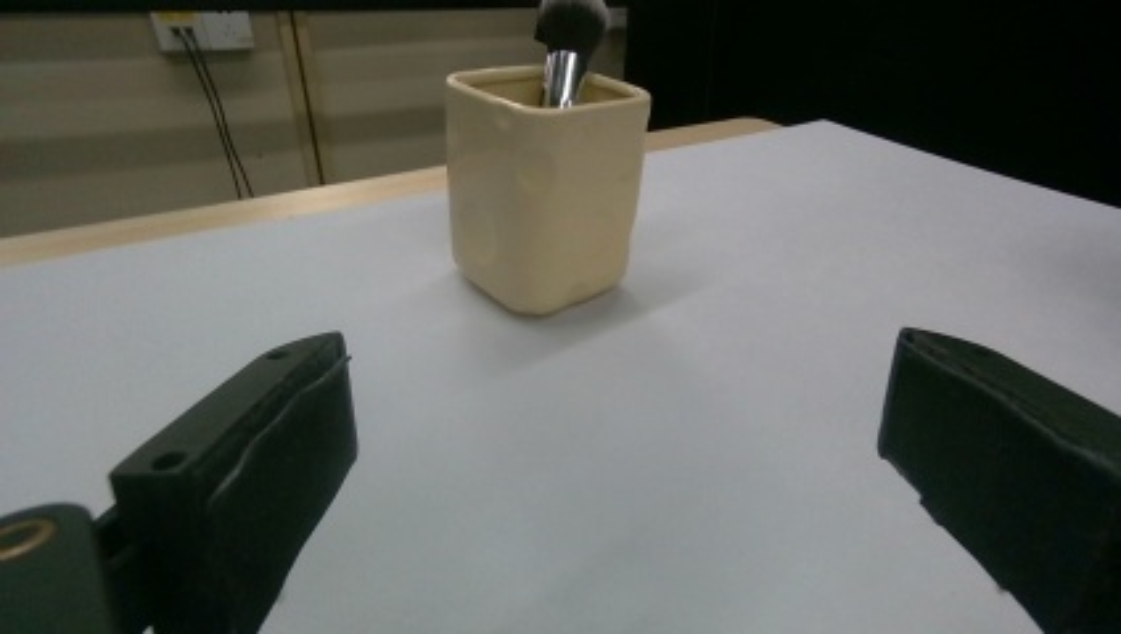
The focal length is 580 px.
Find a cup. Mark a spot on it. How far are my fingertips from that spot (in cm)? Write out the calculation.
Where the fingertips would meet: pixel (610, 354), depth ≈ 11.4 cm
Cup: pixel (551, 186), depth ≈ 25.5 cm
Forward = object depth − fingertip depth = 25.5 − 11.4 = 14.1 cm
Right of the fingertips ≈ -1.4 cm
Down from the fingertips ≈ -6.6 cm
Distance = √(forward² + right² + down²) = √(14.1² + (-1.4)² + (-6.6)²) = 15.6 cm
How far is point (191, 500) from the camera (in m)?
0.058
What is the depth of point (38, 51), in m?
1.007
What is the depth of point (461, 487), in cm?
21.1
